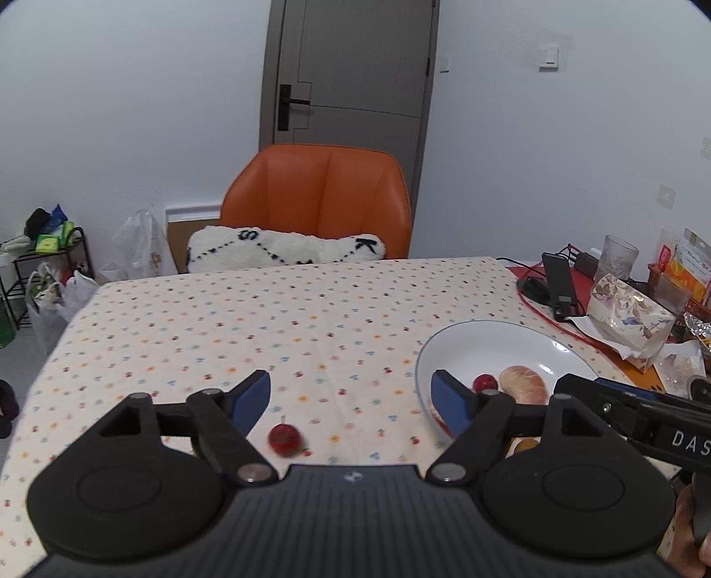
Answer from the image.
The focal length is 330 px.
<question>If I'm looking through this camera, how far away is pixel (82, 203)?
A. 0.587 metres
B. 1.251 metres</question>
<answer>B</answer>
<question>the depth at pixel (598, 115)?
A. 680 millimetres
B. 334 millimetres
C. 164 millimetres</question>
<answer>A</answer>
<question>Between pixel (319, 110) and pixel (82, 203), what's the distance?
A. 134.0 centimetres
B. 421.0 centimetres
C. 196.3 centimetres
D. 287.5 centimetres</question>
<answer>A</answer>
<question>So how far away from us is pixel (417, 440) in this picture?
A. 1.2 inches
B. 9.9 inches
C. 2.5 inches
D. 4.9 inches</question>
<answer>B</answer>
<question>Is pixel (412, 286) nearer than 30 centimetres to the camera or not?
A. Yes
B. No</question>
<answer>B</answer>
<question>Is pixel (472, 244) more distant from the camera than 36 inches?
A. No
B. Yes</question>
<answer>B</answer>
